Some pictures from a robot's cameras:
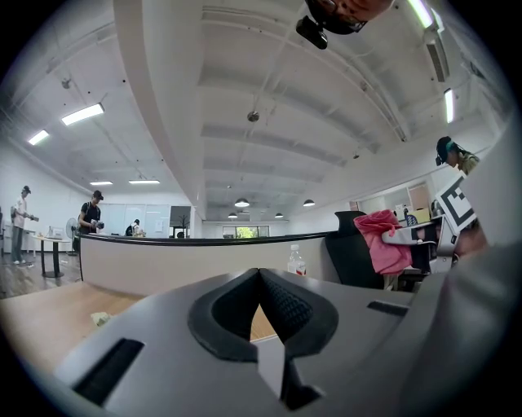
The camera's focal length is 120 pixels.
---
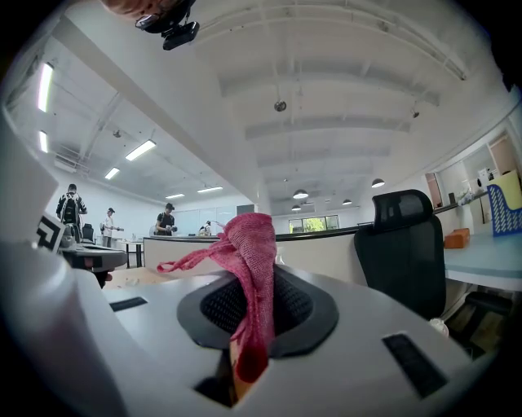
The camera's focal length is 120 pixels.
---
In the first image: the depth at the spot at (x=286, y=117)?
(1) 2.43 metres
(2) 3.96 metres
1
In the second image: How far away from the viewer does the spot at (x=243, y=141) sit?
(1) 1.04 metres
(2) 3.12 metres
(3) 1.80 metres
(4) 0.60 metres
2
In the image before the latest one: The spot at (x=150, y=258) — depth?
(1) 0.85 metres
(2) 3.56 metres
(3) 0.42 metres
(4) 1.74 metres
3
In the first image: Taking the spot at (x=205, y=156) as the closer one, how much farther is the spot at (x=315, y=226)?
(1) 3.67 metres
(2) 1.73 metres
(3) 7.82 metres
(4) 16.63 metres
2
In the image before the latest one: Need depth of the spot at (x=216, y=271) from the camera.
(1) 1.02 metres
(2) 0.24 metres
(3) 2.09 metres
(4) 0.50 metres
4
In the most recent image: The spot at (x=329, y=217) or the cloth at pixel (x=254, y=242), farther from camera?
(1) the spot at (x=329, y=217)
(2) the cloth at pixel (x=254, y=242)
1
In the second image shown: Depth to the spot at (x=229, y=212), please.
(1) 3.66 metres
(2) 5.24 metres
2
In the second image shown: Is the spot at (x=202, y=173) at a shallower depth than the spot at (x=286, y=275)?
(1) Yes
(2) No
2
